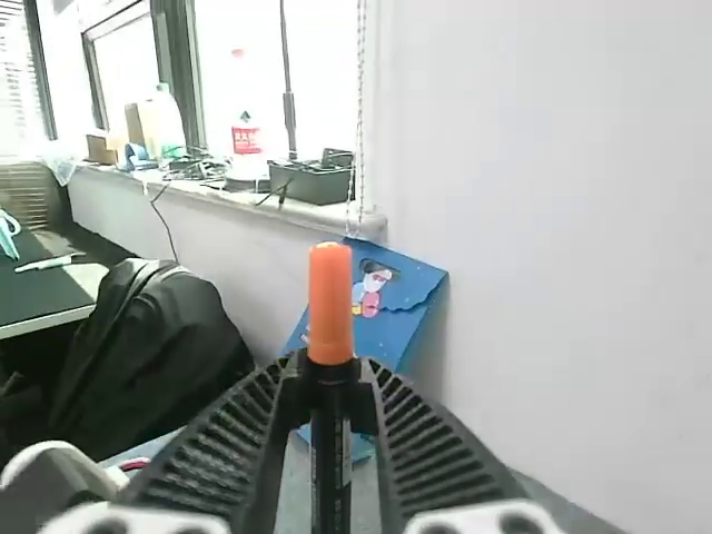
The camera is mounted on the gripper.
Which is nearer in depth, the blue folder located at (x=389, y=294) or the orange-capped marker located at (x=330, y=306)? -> the orange-capped marker
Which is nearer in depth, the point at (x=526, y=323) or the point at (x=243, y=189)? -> the point at (x=526, y=323)
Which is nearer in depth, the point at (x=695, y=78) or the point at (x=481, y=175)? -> the point at (x=695, y=78)
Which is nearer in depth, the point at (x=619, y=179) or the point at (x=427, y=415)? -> the point at (x=427, y=415)
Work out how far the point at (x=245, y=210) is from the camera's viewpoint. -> approximately 42.4 inches
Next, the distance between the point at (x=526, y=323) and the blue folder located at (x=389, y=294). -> approximately 7.6 inches
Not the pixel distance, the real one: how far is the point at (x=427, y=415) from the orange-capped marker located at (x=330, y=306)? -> approximately 1.4 inches
